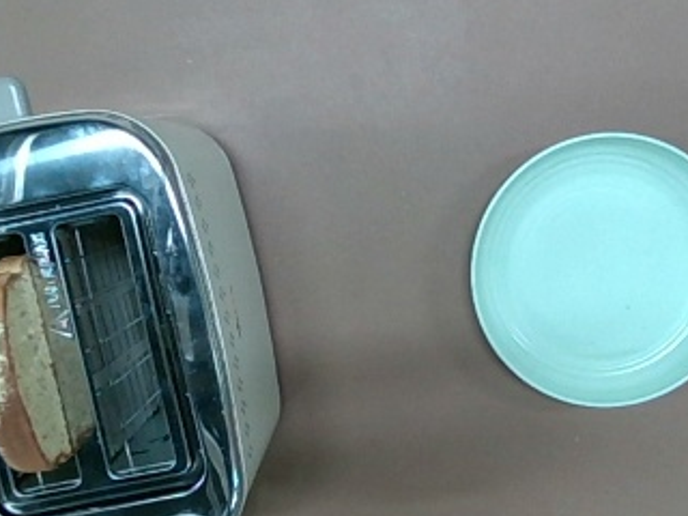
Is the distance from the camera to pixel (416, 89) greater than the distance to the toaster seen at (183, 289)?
yes
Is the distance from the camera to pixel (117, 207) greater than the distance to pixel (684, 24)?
no
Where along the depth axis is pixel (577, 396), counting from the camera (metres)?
0.602 m
